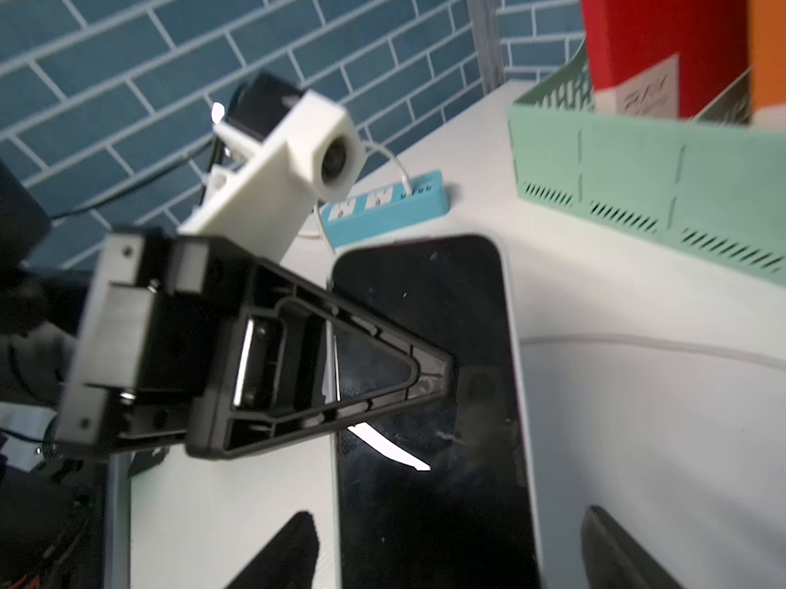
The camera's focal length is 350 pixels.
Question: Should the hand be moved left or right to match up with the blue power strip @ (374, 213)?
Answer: Confirmed: left.

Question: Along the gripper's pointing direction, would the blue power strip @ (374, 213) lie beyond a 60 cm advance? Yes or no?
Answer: no

